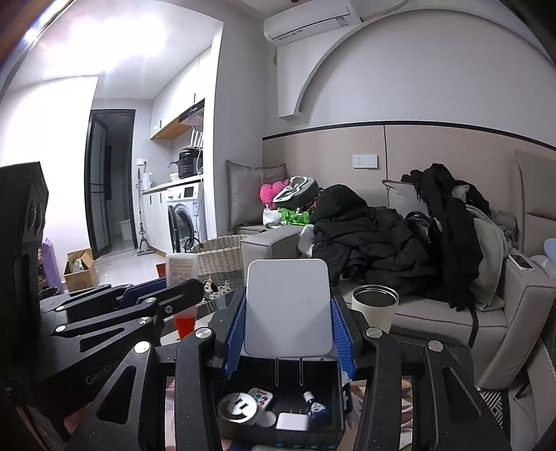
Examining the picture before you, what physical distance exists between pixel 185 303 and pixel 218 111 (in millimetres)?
1577

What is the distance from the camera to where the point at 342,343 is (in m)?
0.081

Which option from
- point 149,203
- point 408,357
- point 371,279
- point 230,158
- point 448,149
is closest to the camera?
point 408,357

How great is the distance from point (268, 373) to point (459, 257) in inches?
25.78

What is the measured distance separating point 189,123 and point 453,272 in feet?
8.165

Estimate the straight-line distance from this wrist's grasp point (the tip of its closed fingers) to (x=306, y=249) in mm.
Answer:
902

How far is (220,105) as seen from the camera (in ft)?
4.191

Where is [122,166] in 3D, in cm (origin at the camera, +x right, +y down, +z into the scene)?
(-243.7, -109.3, 229.9)

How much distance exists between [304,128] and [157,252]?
237.3 cm

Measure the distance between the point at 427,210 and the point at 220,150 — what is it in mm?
1344

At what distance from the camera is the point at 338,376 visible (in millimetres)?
237

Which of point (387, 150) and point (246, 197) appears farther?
point (246, 197)

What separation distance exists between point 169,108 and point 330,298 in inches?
115.71

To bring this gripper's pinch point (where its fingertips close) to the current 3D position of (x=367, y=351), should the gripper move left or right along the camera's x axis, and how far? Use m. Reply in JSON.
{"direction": "right", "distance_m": 0.030}

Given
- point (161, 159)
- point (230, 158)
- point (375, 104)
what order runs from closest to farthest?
point (375, 104) → point (230, 158) → point (161, 159)

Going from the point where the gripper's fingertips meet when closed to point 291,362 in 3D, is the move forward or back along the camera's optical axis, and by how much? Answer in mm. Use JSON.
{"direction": "forward", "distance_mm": 135}

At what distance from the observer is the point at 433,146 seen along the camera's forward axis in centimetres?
98.9

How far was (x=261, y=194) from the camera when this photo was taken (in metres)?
1.410

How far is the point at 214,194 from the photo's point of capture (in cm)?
140.0

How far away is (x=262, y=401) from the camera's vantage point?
0.249 m

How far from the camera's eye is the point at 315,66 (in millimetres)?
1232

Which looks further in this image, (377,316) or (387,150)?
(387,150)

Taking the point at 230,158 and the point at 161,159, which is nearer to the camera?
the point at 230,158

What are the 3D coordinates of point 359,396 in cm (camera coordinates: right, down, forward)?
(11.2, 24.3, 25.4)

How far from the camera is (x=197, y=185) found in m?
1.440

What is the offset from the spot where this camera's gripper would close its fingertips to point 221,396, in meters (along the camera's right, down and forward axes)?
(-0.097, 0.190, 0.109)

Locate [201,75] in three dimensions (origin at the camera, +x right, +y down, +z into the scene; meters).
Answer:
(-0.882, -1.677, 1.546)
